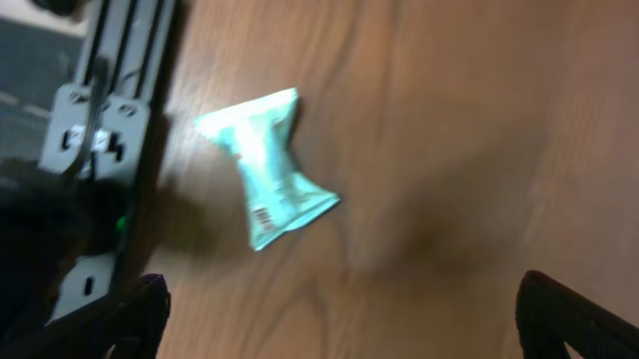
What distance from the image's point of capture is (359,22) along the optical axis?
311mm

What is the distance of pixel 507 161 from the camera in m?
0.340

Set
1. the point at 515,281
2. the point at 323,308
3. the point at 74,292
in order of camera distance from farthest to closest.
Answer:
the point at 515,281, the point at 323,308, the point at 74,292

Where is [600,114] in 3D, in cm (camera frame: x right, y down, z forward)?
(30.9, -7.3, 35.6)

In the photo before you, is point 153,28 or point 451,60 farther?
point 451,60

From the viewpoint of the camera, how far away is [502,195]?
34.1 cm

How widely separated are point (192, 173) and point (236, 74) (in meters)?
0.098

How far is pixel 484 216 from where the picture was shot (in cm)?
33.9

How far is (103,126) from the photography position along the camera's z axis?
25.5cm

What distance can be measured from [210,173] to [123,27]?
139 millimetres

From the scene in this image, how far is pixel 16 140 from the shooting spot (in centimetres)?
26.4

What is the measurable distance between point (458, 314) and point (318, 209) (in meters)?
0.193

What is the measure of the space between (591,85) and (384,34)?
0.792 feet

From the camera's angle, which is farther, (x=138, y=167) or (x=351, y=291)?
(x=351, y=291)

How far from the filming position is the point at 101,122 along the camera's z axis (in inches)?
10.09

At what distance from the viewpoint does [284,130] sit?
0.280m

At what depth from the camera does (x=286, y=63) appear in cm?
30.1

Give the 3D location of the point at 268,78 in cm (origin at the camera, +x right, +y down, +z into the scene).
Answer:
(-5.0, -9.4, 30.0)

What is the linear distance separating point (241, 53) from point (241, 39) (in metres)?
0.013

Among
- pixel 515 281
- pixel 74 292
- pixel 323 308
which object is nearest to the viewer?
pixel 74 292

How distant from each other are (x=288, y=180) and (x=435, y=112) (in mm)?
167

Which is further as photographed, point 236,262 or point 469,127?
point 469,127

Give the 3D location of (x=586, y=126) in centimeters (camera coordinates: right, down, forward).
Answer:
(29.2, -5.9, 35.4)
